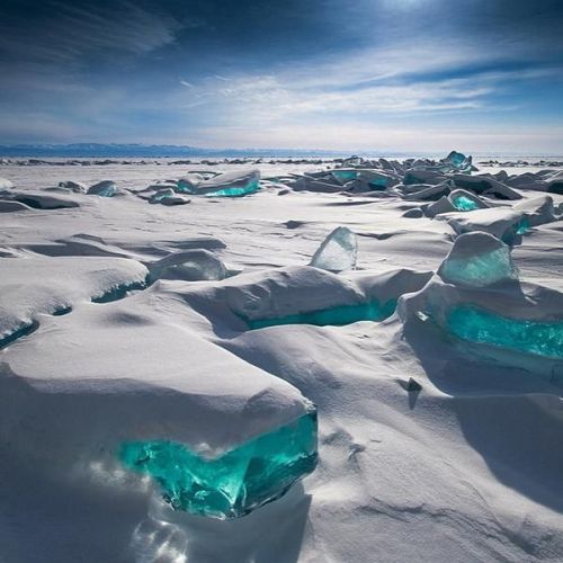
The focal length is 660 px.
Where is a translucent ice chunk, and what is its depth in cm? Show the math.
Pixel: (229, 470)
Opposite edges: (125, 465), (316, 456)
Apparent size = sqrt((316 - 125)^2 + (465 - 456)^2) = 191 px
Actual size: about 70.0 cm
Depth = focal length * actual size / apparent size = 660 * 70.0 / 191 = 241.9 cm
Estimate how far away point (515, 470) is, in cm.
262.2
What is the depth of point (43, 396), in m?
2.523
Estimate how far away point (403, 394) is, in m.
2.955
